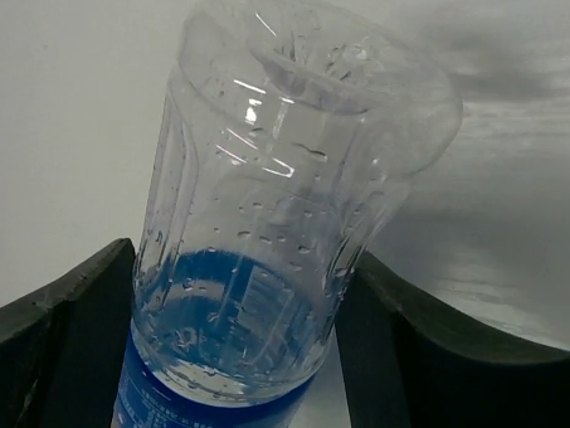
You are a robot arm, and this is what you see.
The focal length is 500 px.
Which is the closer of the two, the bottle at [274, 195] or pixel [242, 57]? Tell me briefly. That's the bottle at [274, 195].
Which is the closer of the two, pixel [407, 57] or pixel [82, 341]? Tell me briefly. That's pixel [82, 341].
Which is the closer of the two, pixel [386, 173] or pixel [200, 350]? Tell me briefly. That's pixel [200, 350].
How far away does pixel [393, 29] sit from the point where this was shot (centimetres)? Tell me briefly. Looks like 16.4 centimetres.
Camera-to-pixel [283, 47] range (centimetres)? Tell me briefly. 18.2 centimetres or so.
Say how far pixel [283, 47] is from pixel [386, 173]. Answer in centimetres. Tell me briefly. 6.1 centimetres
